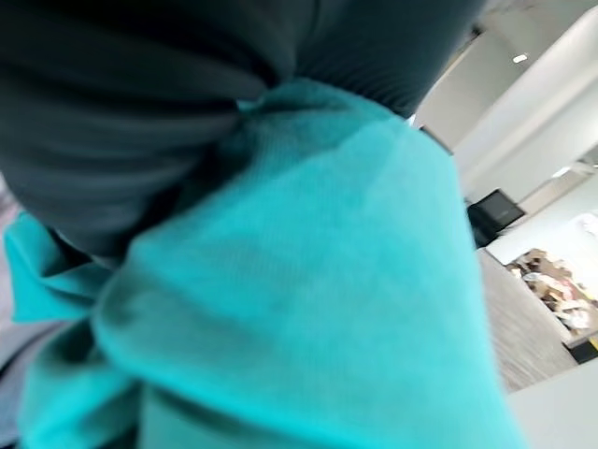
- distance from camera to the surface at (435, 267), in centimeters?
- 7.1 centimeters
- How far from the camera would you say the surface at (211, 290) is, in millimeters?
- 61 millimeters
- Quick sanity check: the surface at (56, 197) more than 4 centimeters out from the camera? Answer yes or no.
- yes
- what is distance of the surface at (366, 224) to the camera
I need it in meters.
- 0.068 meters
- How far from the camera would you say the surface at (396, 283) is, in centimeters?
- 6.7 centimeters
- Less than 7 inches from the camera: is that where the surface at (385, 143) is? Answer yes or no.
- yes
